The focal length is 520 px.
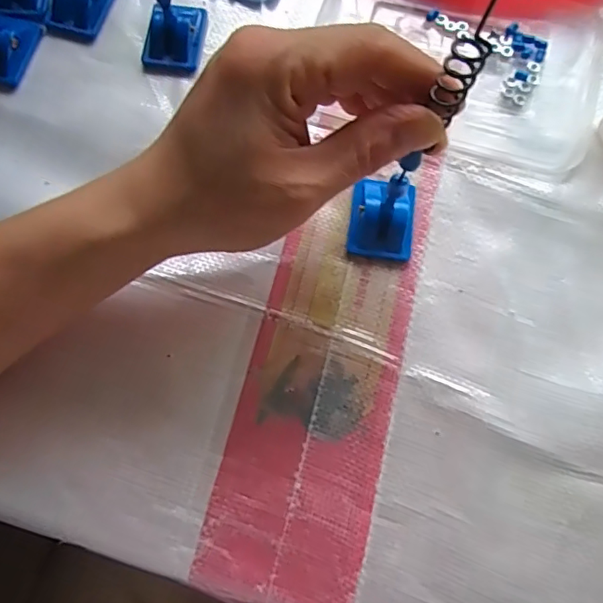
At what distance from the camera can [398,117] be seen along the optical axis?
186 millimetres

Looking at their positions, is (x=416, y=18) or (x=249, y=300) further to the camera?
(x=416, y=18)

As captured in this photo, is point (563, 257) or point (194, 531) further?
point (563, 257)

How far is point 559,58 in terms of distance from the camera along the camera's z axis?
1.016ft

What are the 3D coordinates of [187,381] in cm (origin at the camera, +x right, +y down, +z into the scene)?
(-5.8, 4.0, 26.4)

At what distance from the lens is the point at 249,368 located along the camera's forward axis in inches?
10.55

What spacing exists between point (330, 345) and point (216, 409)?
6.5cm

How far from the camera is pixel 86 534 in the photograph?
252 mm

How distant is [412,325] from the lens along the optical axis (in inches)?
10.86

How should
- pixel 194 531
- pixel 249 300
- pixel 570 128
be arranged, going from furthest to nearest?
pixel 570 128 > pixel 249 300 > pixel 194 531

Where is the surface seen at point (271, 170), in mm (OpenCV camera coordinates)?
(-11, -47, 182)

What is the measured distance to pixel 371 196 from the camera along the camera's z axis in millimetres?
277

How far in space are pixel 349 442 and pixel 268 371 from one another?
0.052 m

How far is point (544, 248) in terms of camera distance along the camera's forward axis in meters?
0.290

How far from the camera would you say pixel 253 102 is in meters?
0.172

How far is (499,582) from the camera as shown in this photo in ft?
0.822

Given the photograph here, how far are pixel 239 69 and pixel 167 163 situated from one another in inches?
1.74

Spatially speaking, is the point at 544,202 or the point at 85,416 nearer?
the point at 85,416

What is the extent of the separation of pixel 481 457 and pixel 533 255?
0.363 feet

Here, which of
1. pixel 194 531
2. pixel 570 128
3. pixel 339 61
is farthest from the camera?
pixel 570 128

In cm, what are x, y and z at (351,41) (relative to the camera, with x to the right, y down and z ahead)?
(1.7, -8.8, 17.1)

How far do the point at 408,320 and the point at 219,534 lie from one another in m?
0.138

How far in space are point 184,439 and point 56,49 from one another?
9.78 inches
